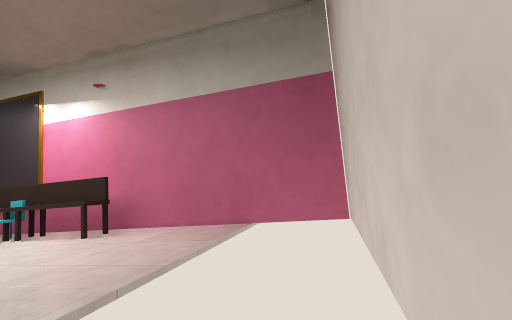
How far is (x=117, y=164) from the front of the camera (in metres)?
4.632

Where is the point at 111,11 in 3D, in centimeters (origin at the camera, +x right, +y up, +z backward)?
(-207.0, 212.8, -384.4)

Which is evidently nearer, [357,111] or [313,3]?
[357,111]

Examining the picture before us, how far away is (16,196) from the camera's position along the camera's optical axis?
4517 millimetres

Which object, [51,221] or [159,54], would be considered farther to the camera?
[51,221]

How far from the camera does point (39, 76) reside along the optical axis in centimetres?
532.8

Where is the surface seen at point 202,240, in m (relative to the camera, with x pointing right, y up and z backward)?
(-0.553, -0.833, -2.776)

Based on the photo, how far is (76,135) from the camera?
4.938m

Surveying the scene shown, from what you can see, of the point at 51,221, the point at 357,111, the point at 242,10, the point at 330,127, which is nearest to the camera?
the point at 357,111

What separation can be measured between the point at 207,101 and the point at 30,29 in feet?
9.445

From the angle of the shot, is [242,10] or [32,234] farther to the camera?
[32,234]

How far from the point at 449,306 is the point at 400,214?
34.1 centimetres

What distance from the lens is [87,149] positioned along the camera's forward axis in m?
4.839

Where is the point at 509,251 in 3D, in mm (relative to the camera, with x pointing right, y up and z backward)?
(302, -109, -320)

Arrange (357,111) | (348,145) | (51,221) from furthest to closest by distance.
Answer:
(51,221)
(348,145)
(357,111)

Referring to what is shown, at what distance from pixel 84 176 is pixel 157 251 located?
330.4 centimetres

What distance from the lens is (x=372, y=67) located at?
40.25 inches

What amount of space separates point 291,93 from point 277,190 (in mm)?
1420

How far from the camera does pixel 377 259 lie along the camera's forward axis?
4.800 ft

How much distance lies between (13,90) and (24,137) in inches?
44.19

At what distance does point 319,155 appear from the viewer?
3717 mm

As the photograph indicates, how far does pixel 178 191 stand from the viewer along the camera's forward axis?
4265 mm

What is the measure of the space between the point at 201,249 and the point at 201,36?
3.485m
